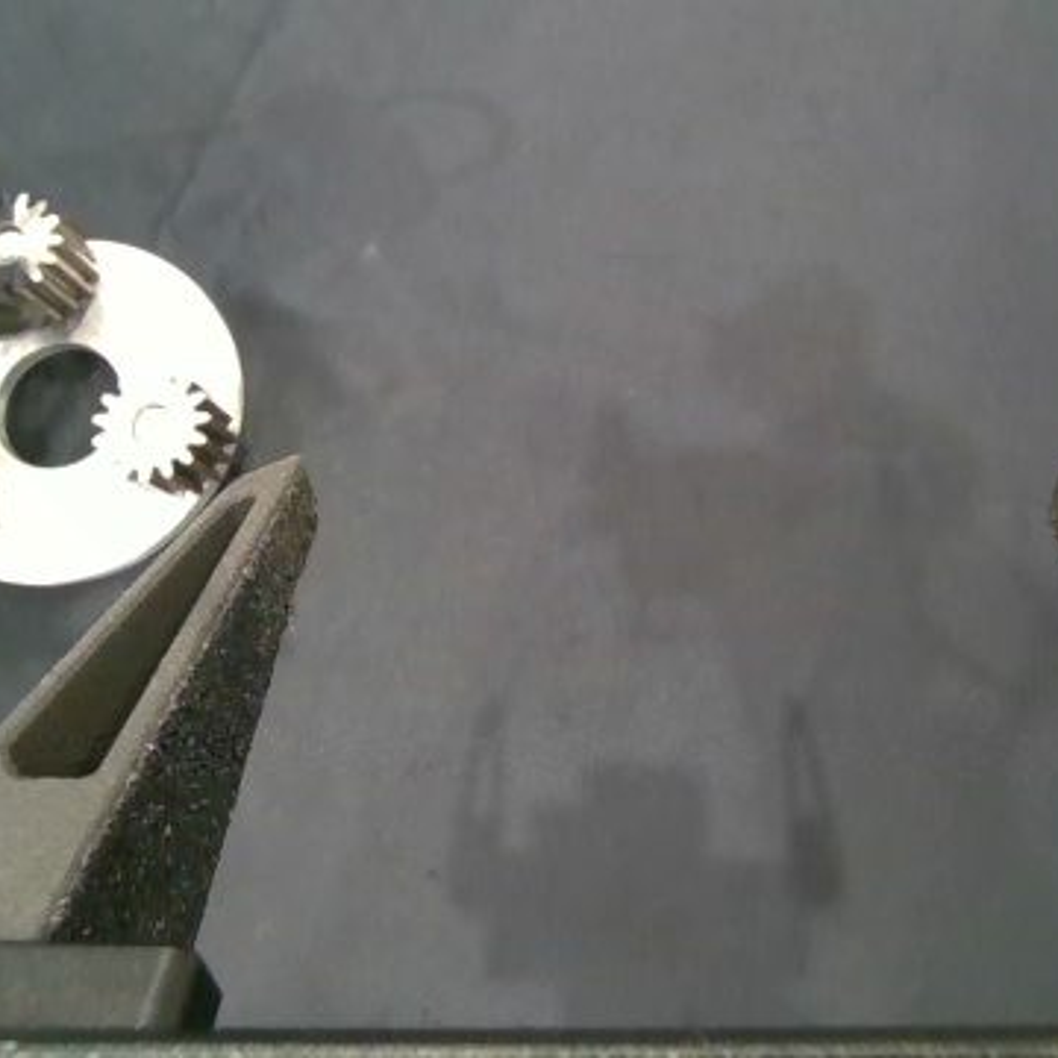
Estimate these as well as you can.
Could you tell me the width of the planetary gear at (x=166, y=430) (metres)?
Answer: Something like 0.046m.
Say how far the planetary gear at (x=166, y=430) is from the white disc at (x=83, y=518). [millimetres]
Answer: Looks like 56mm.
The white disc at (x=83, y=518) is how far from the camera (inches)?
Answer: About 13.8in.
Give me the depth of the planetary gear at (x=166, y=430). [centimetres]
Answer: The depth is 32.8cm.
